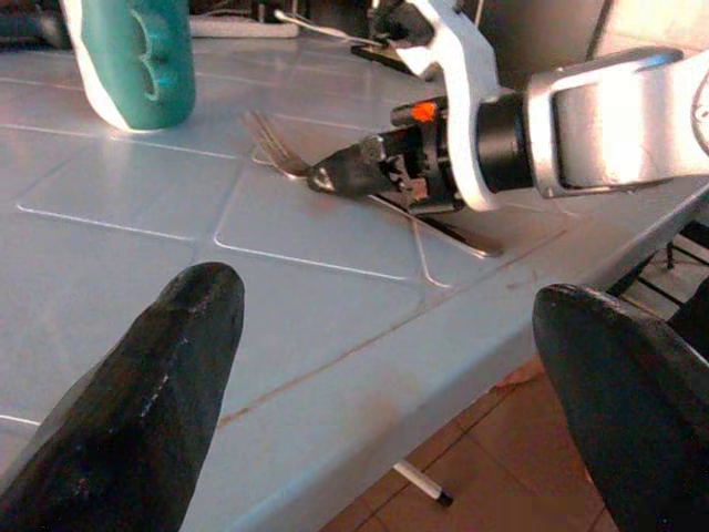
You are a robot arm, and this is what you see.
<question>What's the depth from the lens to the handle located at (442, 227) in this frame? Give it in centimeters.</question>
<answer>27.0 centimeters</answer>
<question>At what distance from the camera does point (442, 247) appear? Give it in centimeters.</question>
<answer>25.5 centimeters</answer>
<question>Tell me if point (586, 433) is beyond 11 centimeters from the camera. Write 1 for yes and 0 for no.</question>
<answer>0</answer>
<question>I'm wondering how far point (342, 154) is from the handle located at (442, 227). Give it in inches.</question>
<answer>2.9 inches</answer>
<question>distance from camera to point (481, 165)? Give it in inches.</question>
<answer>8.7 inches</answer>
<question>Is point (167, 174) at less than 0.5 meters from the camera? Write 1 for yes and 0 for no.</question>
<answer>1</answer>
